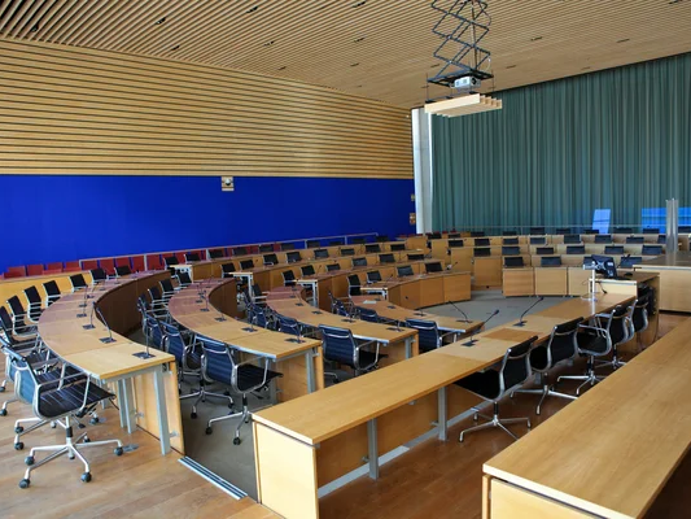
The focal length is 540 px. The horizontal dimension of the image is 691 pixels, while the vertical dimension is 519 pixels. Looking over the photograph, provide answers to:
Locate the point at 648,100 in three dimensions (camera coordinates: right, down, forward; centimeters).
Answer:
(858, -449, 1507)

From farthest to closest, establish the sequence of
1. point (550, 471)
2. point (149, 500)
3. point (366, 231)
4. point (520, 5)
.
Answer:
point (366, 231) → point (520, 5) → point (149, 500) → point (550, 471)

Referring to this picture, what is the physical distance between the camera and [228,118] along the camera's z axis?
14003 millimetres

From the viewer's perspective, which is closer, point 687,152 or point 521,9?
point 521,9

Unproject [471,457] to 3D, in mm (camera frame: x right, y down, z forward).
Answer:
(960, 1508, 4080)

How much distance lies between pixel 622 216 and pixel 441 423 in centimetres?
1410

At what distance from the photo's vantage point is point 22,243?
1122cm

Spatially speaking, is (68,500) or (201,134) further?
(201,134)

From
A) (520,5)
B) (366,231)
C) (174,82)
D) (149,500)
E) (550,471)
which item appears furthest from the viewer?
(366,231)

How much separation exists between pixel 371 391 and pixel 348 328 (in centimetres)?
199

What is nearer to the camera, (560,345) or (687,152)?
(560,345)

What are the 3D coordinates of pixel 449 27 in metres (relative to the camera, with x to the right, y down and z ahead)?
(2.11, -4.70, 10.87)

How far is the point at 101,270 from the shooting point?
962 centimetres

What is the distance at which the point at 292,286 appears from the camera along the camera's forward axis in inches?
381

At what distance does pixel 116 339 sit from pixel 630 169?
15.3 metres

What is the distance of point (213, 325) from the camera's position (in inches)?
227

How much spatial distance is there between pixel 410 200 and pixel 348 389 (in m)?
16.3

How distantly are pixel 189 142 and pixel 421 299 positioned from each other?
7.31 meters

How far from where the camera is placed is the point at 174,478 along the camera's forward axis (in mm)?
3812

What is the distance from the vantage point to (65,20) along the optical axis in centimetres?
981

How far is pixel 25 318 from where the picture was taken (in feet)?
25.2

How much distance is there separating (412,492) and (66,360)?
2.92m

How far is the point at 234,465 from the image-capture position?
420 centimetres
